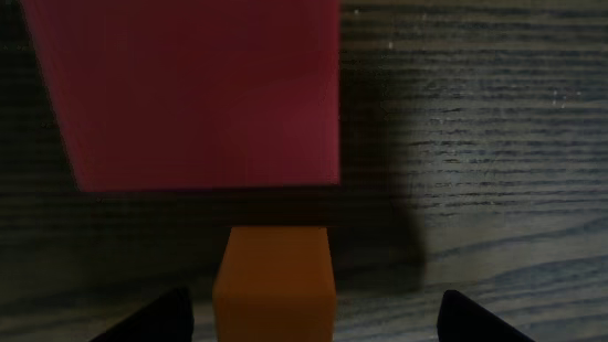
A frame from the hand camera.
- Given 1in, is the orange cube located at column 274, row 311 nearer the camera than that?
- no
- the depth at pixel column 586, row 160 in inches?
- 3.6in
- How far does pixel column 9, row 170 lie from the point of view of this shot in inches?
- 3.5in
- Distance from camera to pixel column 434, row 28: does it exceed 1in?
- yes
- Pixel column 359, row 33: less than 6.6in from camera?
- yes
